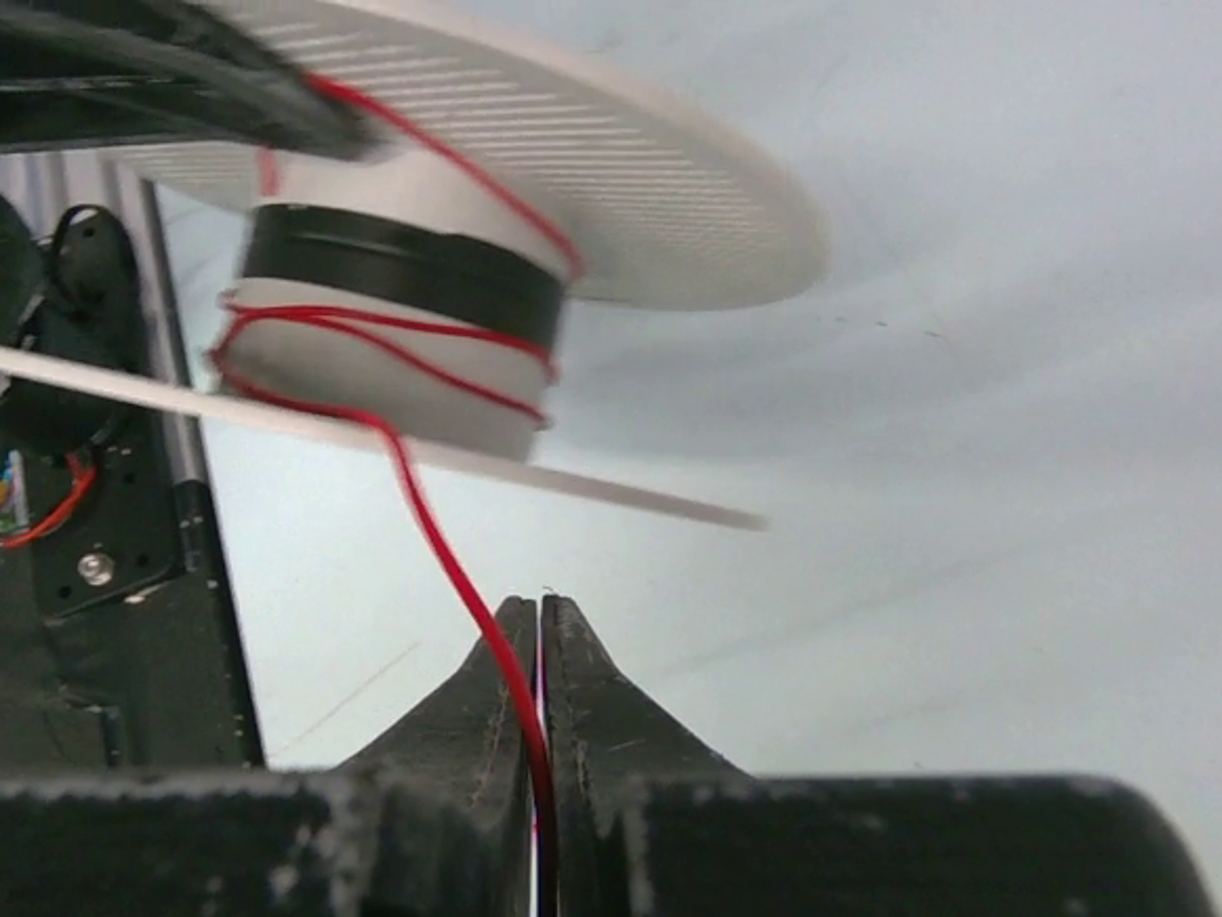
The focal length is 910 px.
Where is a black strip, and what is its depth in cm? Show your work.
Position in the image: (451, 274)
Opposite edges: (253, 231), (563, 308)
Apparent size = √((563 − 253)² + (308 − 231)²) = 319 px
Physical size ≈ 7.2 cm
Distance from the camera = focal length × physical size ÷ apparent size = 910 × 7.2 ÷ 319 = 20.5 cm
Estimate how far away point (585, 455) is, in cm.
36.9
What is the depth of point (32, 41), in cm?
14.4
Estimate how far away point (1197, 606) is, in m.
0.304
